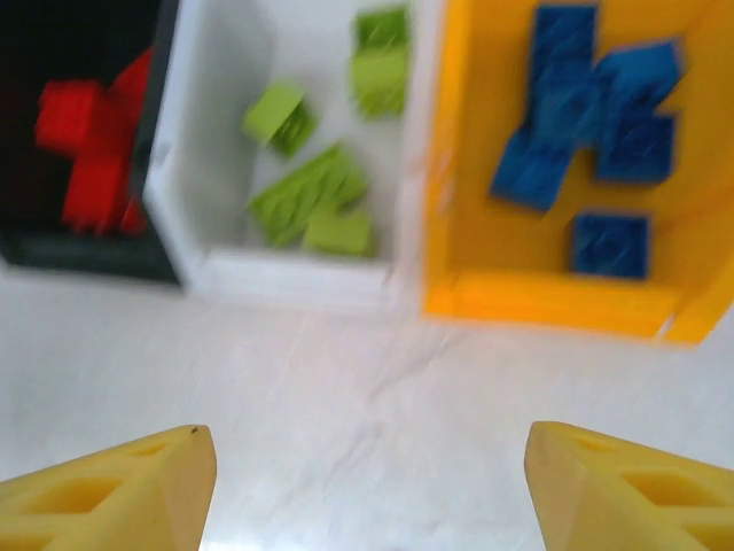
The black bin at (93,256) is located 21 cm from the end effector's fingertips.
In the pointing direction, the distance still to close between the jaws and the white bin at (288,279) is 13 cm.
In the gripper's forward direction, the gap from the tips to the orange bin at (539,301) measures 10 cm.
The orange bin at (539,301) is positioned to the gripper's right.
The arm's lateral step to align the jaws with the white bin at (288,279) is 4 cm to the left.
